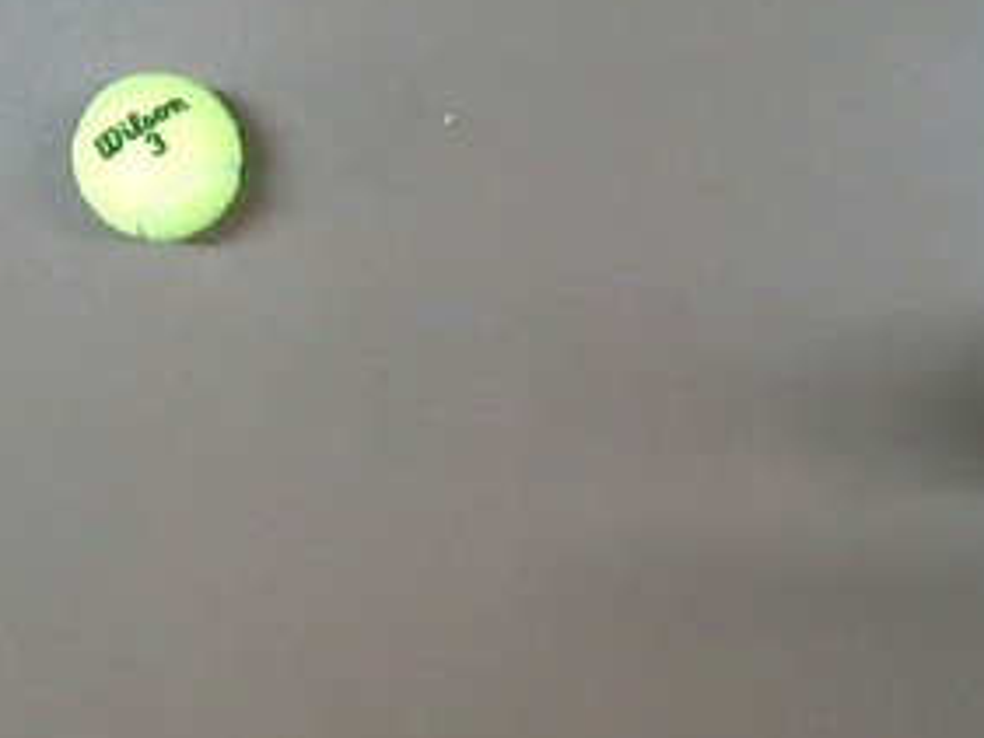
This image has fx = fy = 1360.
the ball at x=155, y=138 grip opening: 68 millimeters
depth of the ball at x=155, y=138: 540 millimeters
